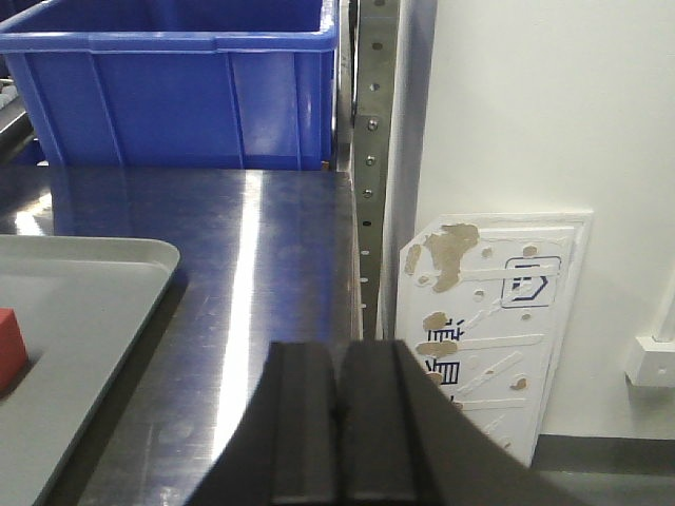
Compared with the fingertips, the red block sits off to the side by 17.1 centimeters to the left.
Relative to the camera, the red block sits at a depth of 27.8 centimeters.
